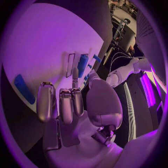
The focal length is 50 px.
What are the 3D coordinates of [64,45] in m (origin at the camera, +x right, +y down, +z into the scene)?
(-0.037, -0.062, 0.079)

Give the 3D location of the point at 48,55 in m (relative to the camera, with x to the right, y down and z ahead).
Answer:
(-0.059, -0.039, 0.064)

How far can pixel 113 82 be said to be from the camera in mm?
313

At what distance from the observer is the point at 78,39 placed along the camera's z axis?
0.10 metres

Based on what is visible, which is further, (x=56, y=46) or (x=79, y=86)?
(x=79, y=86)

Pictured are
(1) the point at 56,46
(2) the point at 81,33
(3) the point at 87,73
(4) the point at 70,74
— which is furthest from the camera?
(3) the point at 87,73

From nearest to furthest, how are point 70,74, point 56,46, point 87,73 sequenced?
point 56,46
point 70,74
point 87,73

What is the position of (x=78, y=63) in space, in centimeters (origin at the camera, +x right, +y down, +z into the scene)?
(-1.3, -5.0, 13.6)

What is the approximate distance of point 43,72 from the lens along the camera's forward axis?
0.228 feet

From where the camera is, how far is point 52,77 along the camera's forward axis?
0.10 metres

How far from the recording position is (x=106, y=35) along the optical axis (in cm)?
22.9

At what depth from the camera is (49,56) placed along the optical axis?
6.5cm

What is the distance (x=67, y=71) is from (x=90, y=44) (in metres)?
0.12

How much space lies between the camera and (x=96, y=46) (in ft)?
0.65

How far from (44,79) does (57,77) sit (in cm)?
3.5

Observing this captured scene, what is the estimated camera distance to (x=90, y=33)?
115mm

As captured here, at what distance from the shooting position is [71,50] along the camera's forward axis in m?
0.10

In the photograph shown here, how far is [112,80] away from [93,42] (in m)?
0.27

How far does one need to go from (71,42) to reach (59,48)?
0.099 ft

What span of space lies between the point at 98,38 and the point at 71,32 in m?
0.16

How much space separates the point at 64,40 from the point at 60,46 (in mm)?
12

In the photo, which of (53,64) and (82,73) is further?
(82,73)

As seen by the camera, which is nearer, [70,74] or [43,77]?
[43,77]
